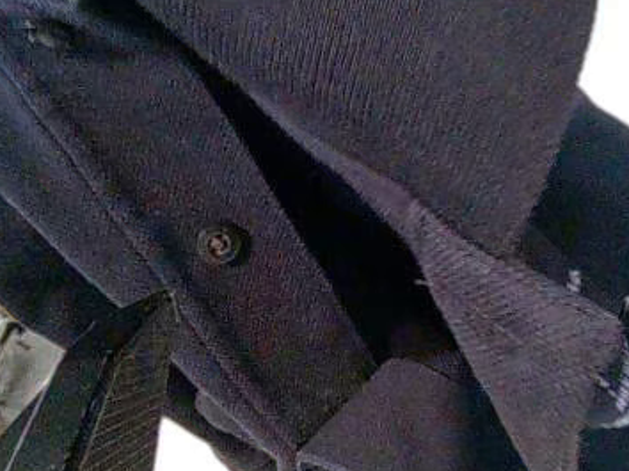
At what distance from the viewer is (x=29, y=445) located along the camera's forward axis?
0.254 feet

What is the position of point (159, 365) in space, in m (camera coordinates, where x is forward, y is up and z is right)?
(0.103, -0.019, -0.022)

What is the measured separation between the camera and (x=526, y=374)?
3.95 inches

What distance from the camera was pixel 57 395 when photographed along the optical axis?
0.08 m

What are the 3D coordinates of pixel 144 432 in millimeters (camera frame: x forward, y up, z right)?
(95, -26, -22)

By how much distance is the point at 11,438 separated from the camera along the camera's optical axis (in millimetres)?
79

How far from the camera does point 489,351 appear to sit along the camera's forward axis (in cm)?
10.0

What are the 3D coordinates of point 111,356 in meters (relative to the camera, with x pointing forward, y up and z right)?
(0.088, -0.015, -0.025)

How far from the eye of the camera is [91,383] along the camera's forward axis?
85 millimetres

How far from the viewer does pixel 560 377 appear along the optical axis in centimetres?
10.0

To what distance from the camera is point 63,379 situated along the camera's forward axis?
87 millimetres

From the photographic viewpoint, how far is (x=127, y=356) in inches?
3.53
